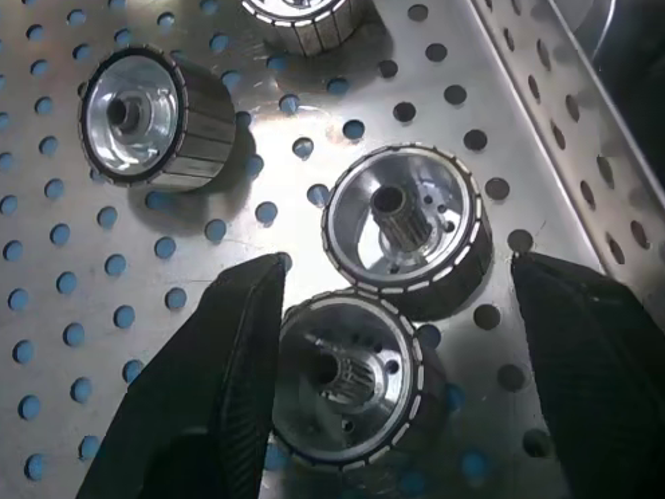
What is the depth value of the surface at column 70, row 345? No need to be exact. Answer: about 0.15 metres
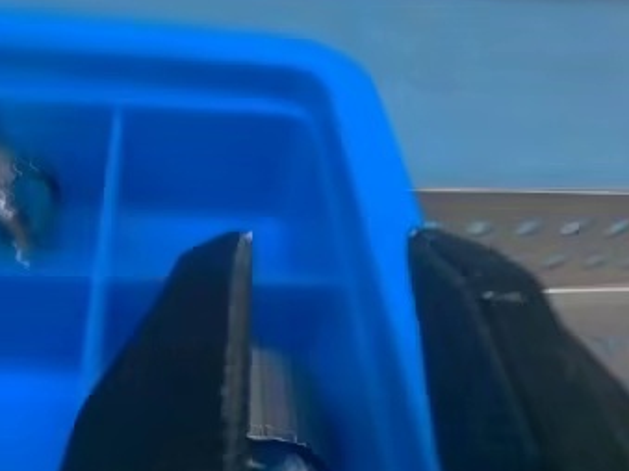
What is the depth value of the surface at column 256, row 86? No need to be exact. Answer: about 0.20 metres
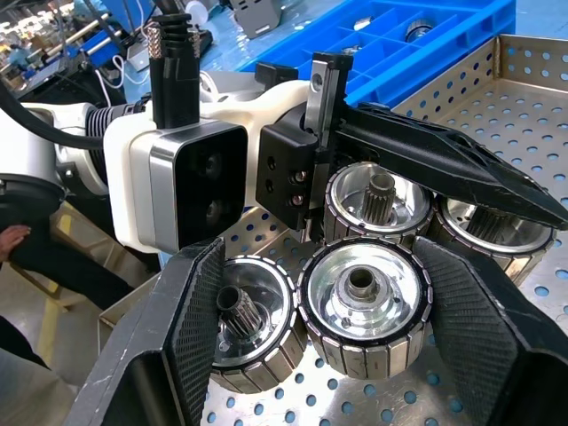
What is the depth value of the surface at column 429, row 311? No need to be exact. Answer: about 0.08 metres
